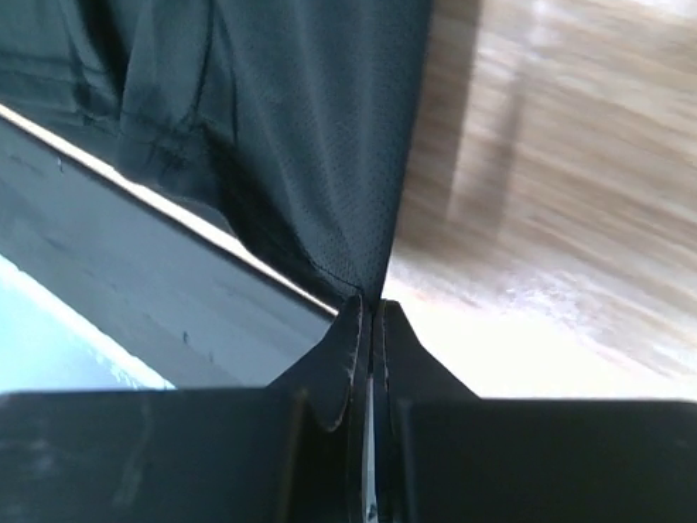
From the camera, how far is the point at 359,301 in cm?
13.8

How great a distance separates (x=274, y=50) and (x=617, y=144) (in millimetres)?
86

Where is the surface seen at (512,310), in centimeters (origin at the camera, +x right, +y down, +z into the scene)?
(4.3, 1.3, 14.4)

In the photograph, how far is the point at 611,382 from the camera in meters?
0.137

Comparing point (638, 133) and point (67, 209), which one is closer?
point (638, 133)

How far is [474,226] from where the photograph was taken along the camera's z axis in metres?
0.138

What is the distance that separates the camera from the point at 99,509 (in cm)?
3.2

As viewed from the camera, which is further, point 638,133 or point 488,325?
point 488,325

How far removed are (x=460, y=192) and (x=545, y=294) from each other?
3.3cm

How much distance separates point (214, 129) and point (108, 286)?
14.1 cm

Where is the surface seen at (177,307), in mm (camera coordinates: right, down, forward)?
(-74, 20, 247)

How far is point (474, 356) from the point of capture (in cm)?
16.1

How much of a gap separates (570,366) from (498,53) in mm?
82

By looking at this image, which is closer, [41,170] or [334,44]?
[334,44]

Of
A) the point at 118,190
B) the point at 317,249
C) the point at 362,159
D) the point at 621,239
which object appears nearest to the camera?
the point at 621,239

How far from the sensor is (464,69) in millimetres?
118

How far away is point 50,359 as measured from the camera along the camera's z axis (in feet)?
1.271

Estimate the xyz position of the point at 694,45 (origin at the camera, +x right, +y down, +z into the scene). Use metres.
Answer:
(0.060, -0.038, 0.091)

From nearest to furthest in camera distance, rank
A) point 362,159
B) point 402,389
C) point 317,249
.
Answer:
point 402,389, point 362,159, point 317,249

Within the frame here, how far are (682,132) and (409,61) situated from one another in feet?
0.187

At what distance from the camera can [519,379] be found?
0.155m

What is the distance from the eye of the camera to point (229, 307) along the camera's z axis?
223mm

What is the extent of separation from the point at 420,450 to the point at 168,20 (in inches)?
6.18
